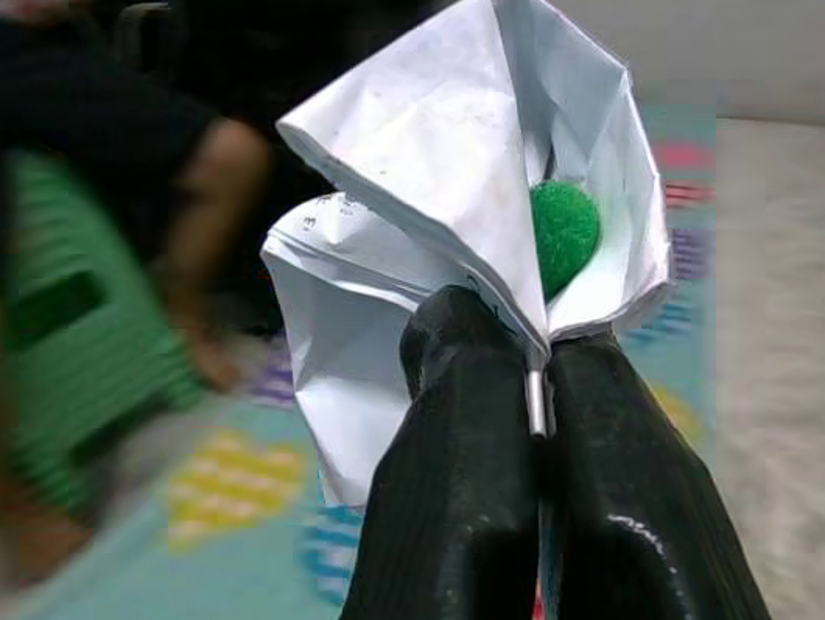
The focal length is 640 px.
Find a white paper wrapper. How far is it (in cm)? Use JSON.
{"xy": [492, 102], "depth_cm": 9.5}
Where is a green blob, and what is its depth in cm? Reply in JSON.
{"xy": [565, 217], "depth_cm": 10.2}
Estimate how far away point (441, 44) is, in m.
0.107
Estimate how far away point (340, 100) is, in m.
0.089
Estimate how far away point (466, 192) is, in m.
0.087
